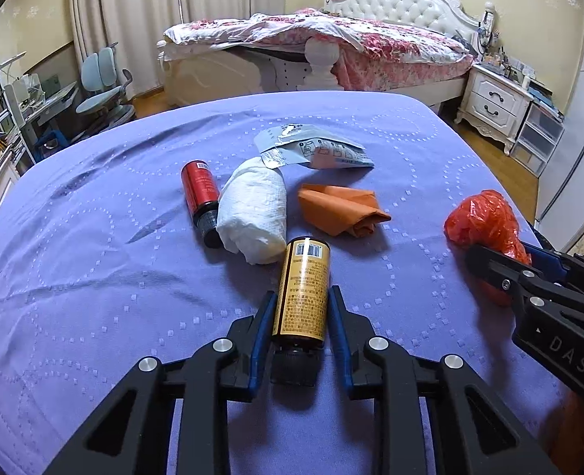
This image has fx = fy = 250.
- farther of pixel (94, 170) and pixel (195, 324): pixel (94, 170)
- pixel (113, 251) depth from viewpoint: 14.9 cm
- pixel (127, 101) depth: 189.0 cm
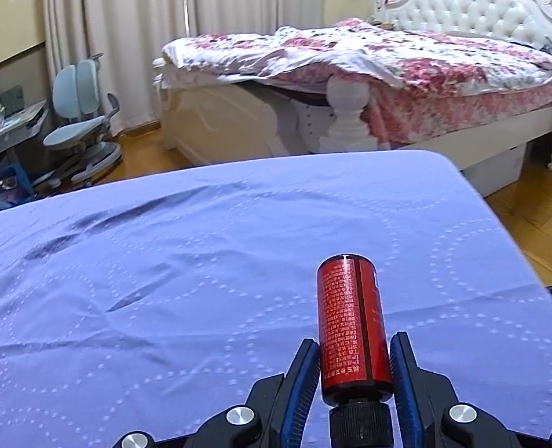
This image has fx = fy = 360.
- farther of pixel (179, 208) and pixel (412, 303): pixel (179, 208)
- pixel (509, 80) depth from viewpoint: 100.9 cm
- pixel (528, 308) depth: 18.6 cm
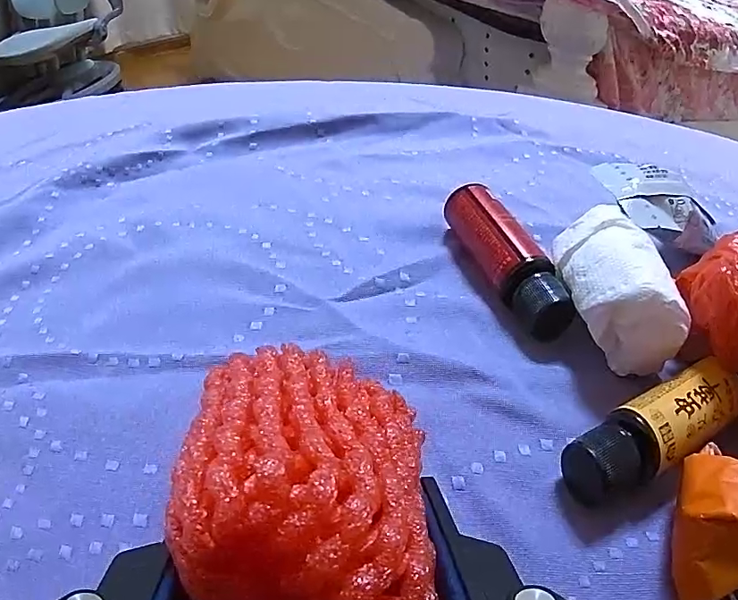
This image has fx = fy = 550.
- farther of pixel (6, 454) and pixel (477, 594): pixel (6, 454)
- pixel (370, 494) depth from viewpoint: 8.2 cm
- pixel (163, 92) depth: 36.4 cm
